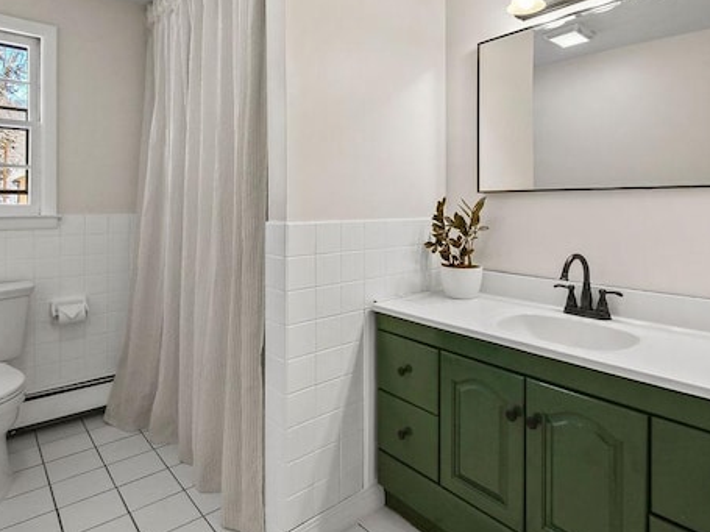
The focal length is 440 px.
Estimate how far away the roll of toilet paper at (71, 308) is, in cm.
247.5
